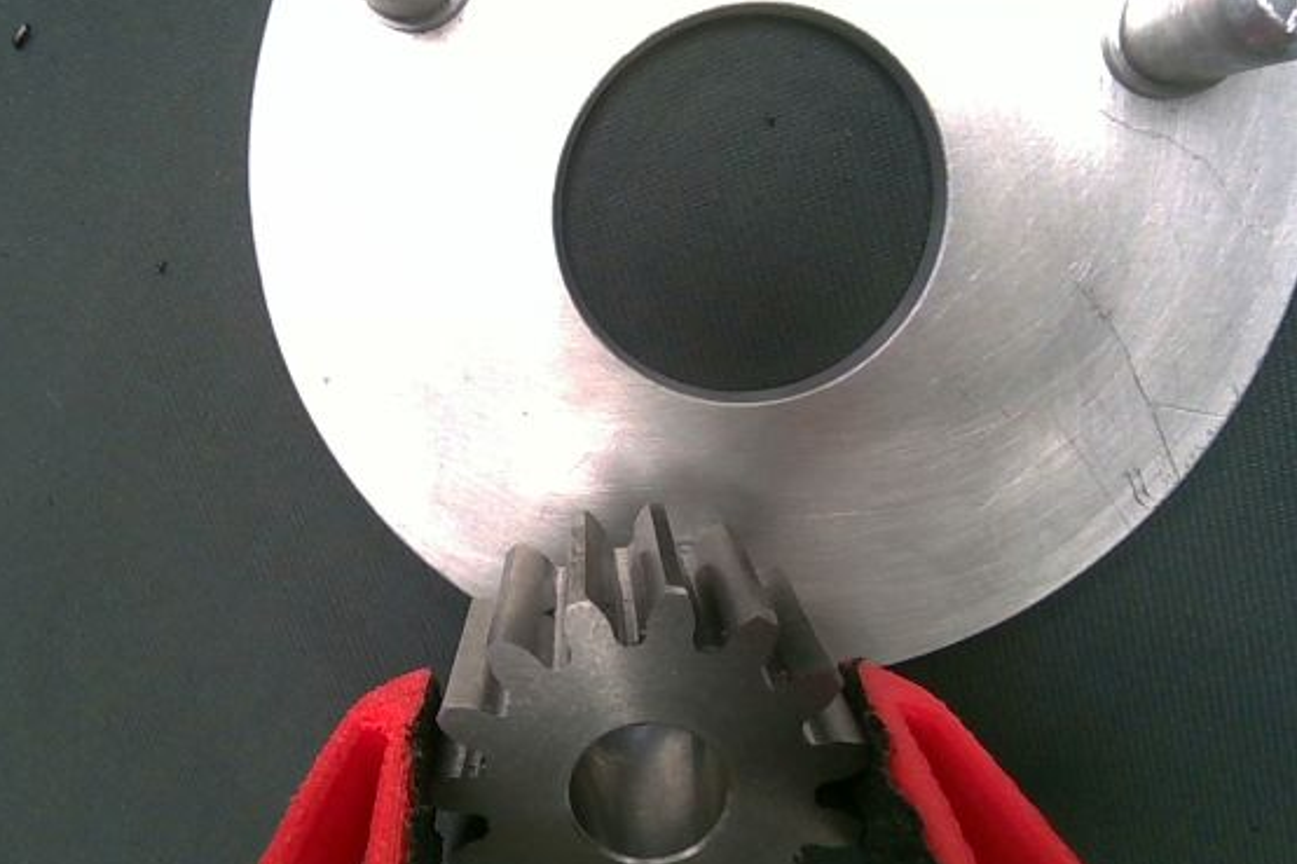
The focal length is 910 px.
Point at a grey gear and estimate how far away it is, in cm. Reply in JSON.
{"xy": [642, 668], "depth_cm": 8.3}
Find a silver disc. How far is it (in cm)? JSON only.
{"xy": [1092, 317], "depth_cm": 11.9}
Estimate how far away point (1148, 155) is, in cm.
11.3
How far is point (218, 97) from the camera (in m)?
0.130
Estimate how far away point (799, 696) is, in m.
0.084
